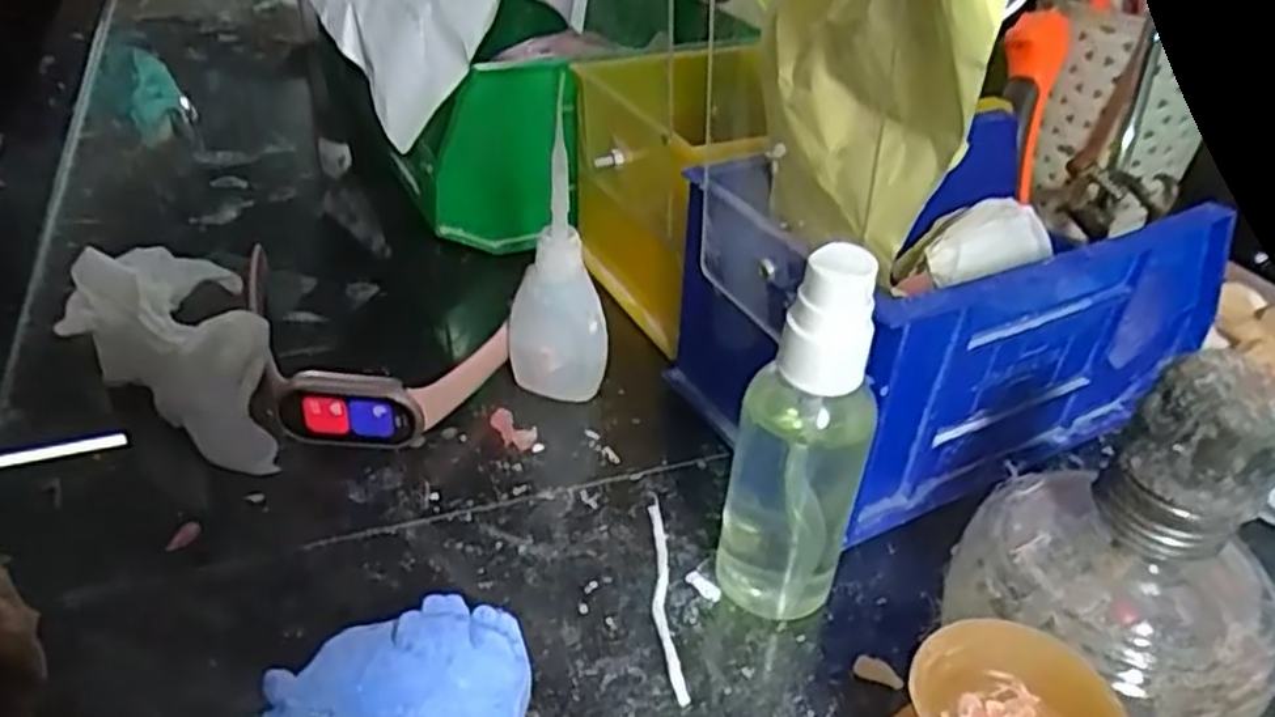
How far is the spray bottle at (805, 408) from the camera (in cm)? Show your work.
Endpoints: (853, 243), (753, 615)
Actual span ≈ 10.2 cm
Span in the image = √((853 - 753)² + (615 - 243)²) = 385 px
Focal length ≈ 920 px
Depth = focal length × actual span / span in the image = 920 × 10.2 / 385 = 24.4 cm
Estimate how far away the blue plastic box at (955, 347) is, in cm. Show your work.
Endpoints: (678, 326), (1210, 326)
Actual span ≈ 18.7 cm
Span in the image = 1210 - 678 = 532 px
Depth = focal length × actual span / span in the image = 920 × 18.7 / 532 = 32.3 cm
